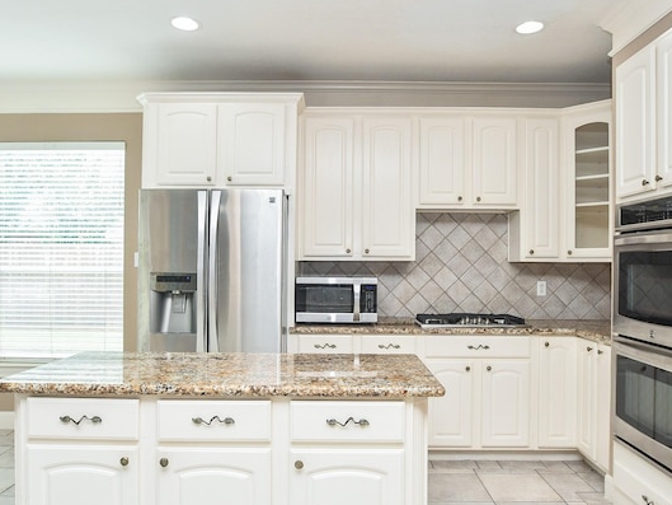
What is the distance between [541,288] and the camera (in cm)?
357

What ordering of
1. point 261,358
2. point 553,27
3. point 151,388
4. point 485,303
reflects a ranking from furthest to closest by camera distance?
point 485,303, point 553,27, point 261,358, point 151,388

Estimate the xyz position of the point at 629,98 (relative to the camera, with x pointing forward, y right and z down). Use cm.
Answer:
(230, 145, -76)

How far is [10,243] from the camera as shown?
379 centimetres

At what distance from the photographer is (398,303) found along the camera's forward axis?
363cm

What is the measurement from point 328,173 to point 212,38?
109 centimetres

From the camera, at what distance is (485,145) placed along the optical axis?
3278mm

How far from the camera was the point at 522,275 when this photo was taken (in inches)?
141

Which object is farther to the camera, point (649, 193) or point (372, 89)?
point (372, 89)

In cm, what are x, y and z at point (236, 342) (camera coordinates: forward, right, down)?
(289, -59, 54)

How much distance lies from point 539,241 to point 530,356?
805 mm

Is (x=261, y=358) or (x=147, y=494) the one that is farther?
(x=261, y=358)

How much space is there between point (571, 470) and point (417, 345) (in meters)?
1.24

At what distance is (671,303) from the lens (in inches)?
77.0

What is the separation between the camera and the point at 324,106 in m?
3.63

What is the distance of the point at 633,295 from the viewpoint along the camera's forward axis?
2.24m

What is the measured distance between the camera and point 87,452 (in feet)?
5.38

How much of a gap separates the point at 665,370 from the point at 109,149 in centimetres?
384

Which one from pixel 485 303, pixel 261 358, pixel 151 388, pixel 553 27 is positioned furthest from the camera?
pixel 485 303

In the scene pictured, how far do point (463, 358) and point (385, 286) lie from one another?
2.77 ft

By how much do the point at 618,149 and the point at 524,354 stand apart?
53.7 inches

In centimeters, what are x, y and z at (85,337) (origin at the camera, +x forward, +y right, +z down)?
(375, -193, 66)

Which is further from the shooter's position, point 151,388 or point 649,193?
point 649,193
